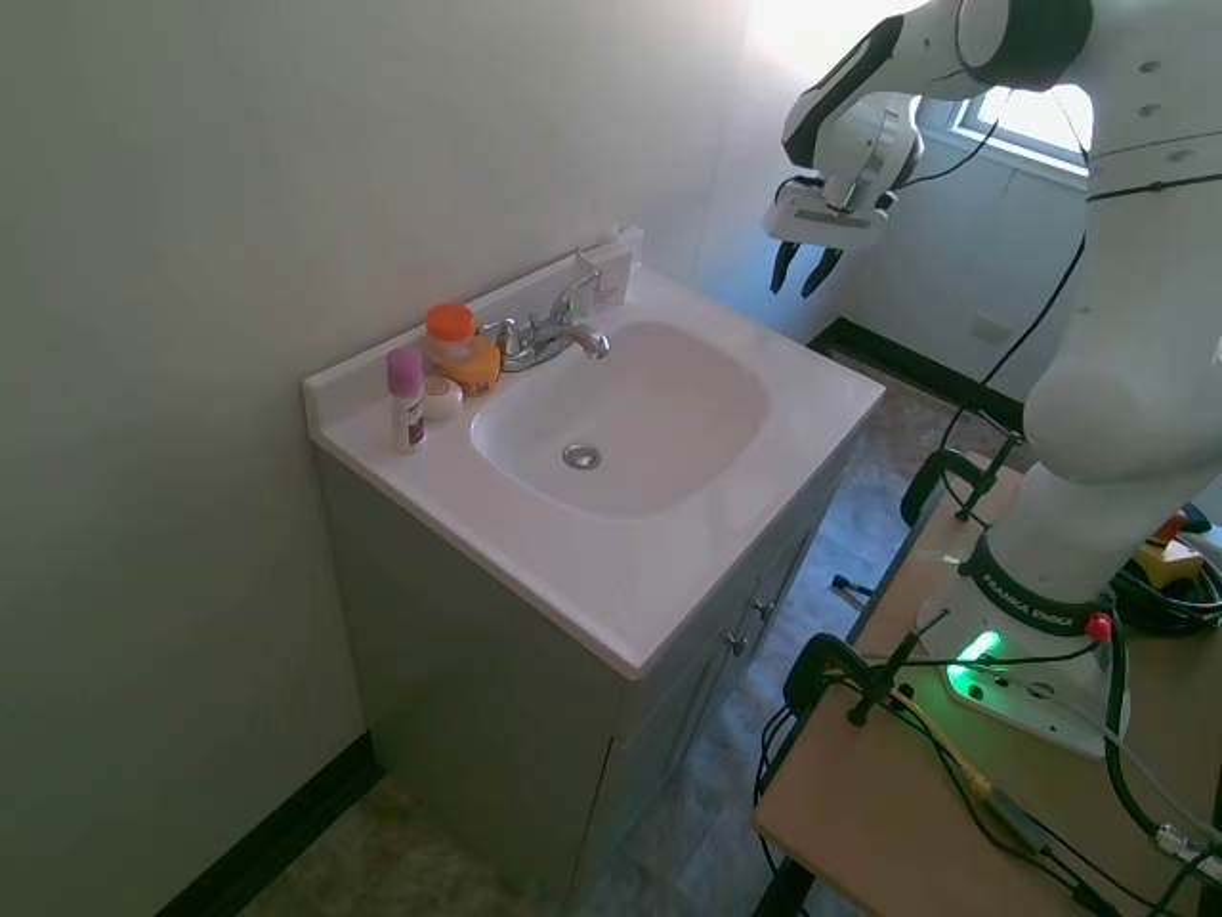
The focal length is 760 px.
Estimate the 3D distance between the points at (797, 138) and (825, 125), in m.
0.043
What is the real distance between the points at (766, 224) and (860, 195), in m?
0.136
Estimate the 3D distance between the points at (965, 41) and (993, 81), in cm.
5.3
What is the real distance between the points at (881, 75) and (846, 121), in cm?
12.6
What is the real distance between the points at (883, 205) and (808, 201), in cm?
12.0
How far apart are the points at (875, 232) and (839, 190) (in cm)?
12.9
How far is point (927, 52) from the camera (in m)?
0.775
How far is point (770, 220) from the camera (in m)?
1.126
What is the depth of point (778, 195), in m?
1.106
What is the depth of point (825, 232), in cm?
115.7
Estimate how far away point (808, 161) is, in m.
0.990
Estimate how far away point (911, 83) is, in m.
0.812
